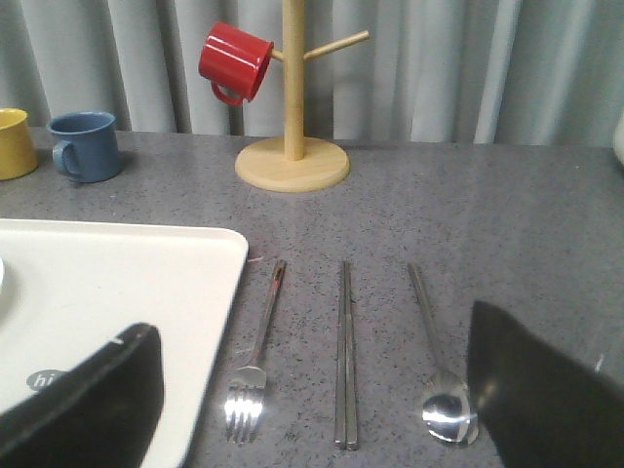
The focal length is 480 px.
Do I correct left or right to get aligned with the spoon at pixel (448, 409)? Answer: I'd say right.
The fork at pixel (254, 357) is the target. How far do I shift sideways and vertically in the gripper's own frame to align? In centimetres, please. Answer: In the tool frame, pointing the fingers straight at the fork at pixel (254, 357) calls for a shift of 4.4 cm left and 14.6 cm down.
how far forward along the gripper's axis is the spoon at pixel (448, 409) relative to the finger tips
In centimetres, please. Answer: Around 16.0 cm to go.
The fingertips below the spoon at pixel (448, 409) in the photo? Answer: No.
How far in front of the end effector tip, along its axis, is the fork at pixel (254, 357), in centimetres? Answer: 19.8 cm along the approach axis.
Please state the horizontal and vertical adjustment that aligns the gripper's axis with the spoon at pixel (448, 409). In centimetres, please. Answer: It's 8.8 cm right and 15.8 cm down in the gripper's frame.
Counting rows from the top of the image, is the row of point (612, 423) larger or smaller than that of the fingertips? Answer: The row number is larger for point (612, 423).
